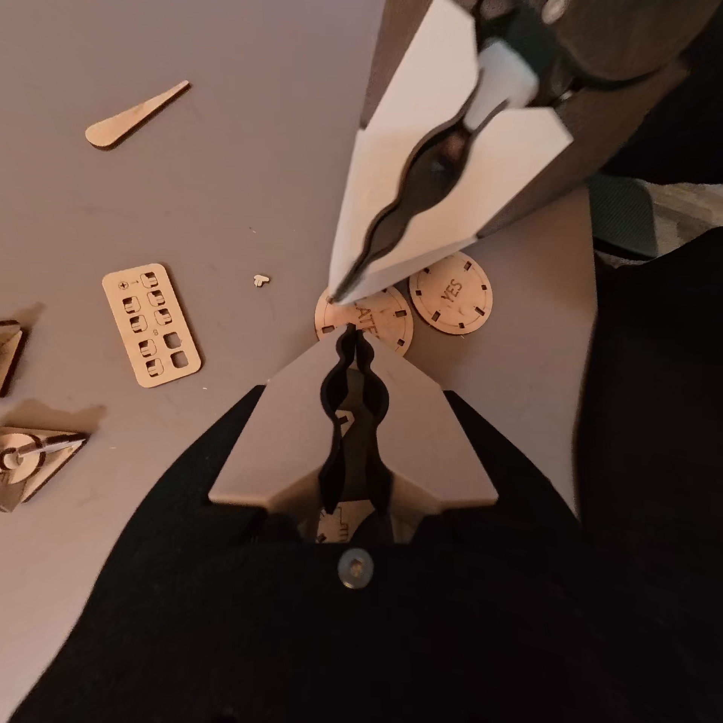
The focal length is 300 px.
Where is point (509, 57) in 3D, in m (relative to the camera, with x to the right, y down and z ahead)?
(0.052, -0.107, 0.107)

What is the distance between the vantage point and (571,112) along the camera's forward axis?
99 millimetres

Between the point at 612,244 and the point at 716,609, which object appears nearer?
the point at 716,609

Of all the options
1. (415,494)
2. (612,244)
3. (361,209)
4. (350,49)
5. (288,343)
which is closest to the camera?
(415,494)

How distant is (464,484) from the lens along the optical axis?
0.222 feet

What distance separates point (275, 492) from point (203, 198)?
152 millimetres

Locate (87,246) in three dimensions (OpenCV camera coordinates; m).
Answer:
(-0.121, -0.051, 0.135)

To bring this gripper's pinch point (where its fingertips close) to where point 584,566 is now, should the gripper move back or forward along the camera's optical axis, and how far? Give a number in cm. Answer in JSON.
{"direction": "back", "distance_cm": 9.8}

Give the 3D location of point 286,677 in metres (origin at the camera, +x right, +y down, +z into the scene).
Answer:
(-0.010, 0.041, 0.040)

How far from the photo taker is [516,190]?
110 millimetres

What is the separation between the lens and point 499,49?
0.351 ft

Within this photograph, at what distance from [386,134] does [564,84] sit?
58 millimetres

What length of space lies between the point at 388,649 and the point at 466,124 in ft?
0.55

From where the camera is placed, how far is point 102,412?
0.12 m

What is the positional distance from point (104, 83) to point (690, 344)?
0.32 meters

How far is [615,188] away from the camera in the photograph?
0.32 metres

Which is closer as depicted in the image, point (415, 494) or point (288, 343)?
point (415, 494)

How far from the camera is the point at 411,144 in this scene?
108 millimetres

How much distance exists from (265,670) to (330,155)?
8.24 inches

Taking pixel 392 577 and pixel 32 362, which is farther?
pixel 32 362

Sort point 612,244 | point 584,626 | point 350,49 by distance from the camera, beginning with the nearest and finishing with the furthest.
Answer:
point 584,626 → point 350,49 → point 612,244

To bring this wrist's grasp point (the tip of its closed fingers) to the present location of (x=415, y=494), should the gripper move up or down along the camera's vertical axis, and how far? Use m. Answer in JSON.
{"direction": "down", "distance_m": 0.044}

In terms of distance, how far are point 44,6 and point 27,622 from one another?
0.28 meters

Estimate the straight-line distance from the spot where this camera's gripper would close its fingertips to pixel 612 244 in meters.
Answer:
0.32

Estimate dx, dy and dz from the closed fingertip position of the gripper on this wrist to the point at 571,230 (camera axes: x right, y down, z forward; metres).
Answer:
(0.146, -0.077, 0.058)

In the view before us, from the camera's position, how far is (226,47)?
172mm

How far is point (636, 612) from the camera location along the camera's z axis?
13.9 centimetres
